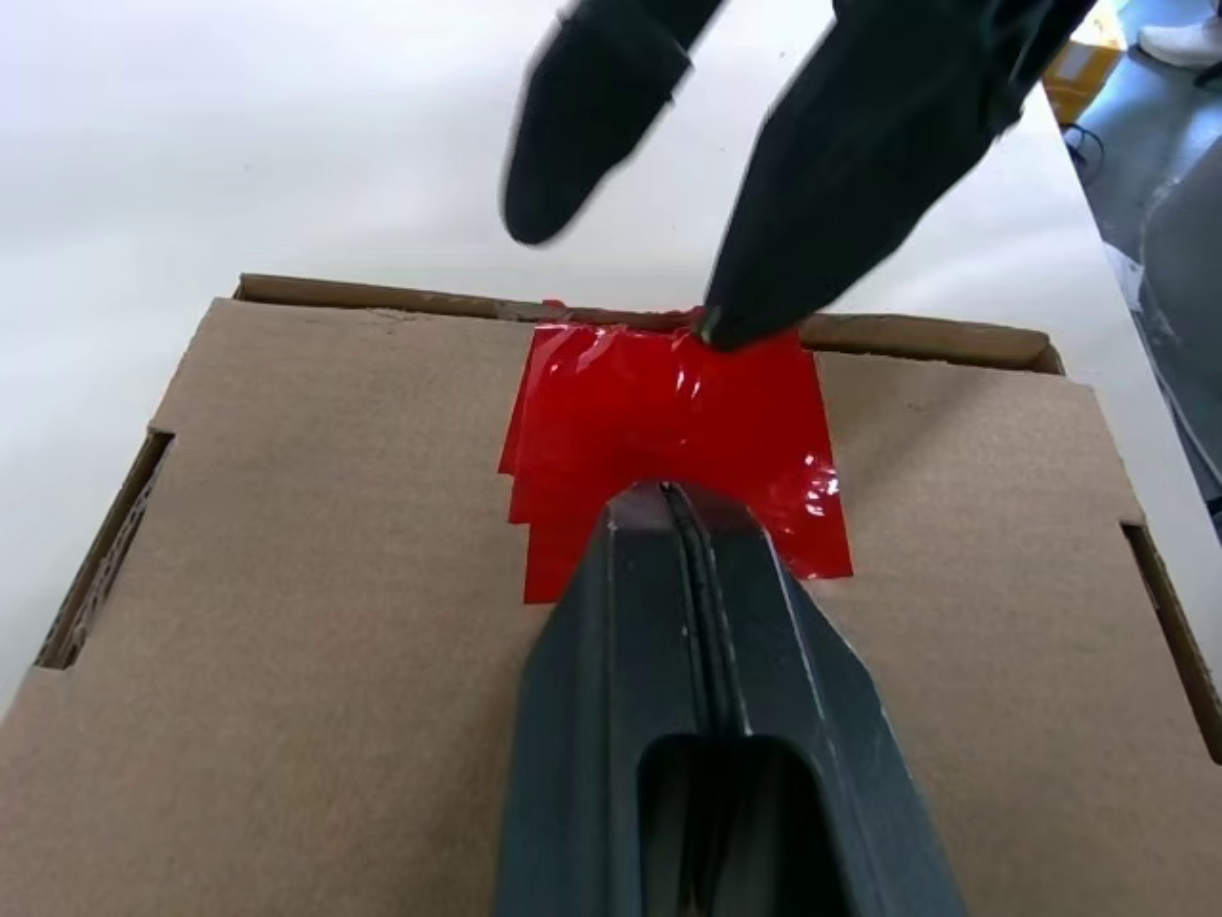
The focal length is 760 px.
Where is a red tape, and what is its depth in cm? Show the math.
Location: (571, 421)
Edges: (499, 467), (830, 439)
Span in pixels = sqrt((830 - 499)**2 + (467 - 439)**2) = 332 px
Actual span ~ 4.8 cm
Depth = focal length * actual span / span in pixels = 760 * 4.8 / 332 = 11.0 cm
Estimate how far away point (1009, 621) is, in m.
0.096
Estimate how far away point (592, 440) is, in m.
0.108
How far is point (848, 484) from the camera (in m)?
0.107
